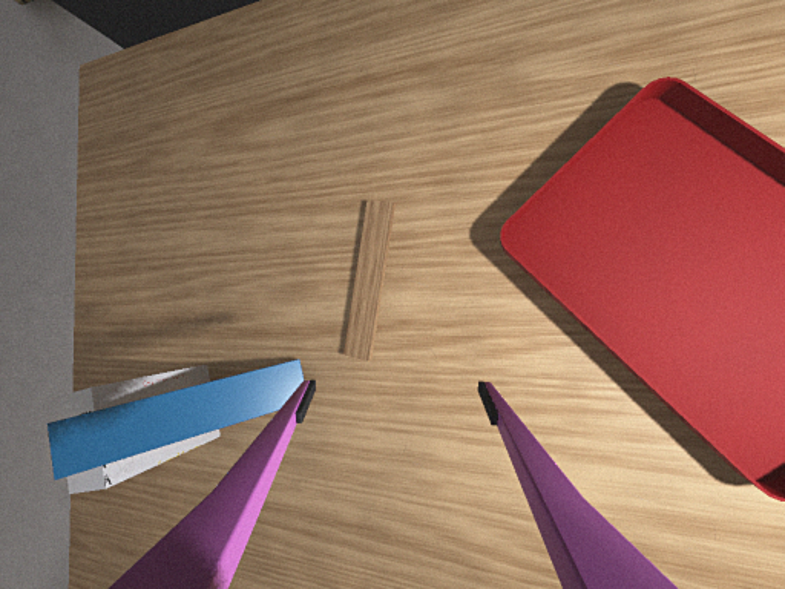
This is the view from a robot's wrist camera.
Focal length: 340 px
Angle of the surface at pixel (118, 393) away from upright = 0 degrees
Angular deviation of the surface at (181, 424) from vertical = 46 degrees
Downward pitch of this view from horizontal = 71 degrees
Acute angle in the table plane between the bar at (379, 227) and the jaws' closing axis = 81 degrees
